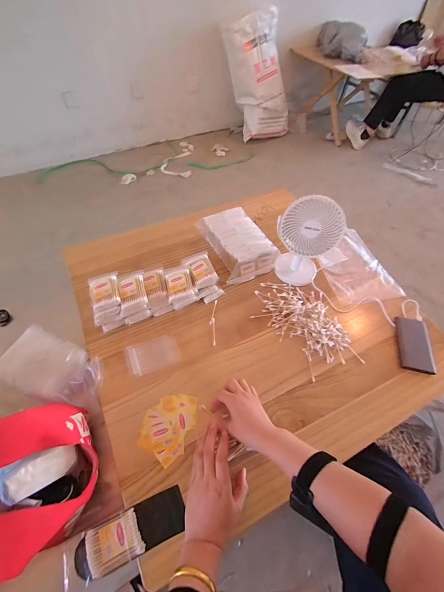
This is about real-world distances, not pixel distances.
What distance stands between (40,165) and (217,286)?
182.1 cm

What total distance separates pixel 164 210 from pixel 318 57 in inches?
72.67

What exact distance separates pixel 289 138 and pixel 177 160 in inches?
39.22

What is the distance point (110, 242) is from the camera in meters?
0.82

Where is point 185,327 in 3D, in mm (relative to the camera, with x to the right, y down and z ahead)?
(-87, 74, 643)

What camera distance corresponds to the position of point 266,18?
75.61 inches

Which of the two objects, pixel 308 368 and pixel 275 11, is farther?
pixel 275 11

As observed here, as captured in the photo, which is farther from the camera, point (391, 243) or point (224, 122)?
point (224, 122)

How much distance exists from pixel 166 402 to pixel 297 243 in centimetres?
46.3

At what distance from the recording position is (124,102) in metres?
1.81

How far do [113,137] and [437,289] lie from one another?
221.1 cm

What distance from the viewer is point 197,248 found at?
0.79m

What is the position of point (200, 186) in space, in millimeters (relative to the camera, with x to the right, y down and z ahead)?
(-149, -750, 1844)

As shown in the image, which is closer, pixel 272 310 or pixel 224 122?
pixel 272 310

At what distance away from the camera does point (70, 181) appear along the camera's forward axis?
1668 millimetres

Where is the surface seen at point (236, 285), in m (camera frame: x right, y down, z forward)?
(0.039, -0.029, 0.732)

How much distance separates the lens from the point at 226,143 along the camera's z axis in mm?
2221

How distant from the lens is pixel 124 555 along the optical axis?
411 millimetres

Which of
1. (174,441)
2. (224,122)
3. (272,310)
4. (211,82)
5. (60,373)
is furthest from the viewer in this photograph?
(224,122)

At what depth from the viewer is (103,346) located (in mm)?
606

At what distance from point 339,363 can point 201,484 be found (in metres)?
0.38

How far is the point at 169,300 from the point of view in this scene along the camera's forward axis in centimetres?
60.6

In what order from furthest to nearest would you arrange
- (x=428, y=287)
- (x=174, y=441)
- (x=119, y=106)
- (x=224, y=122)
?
1. (x=224, y=122)
2. (x=119, y=106)
3. (x=428, y=287)
4. (x=174, y=441)
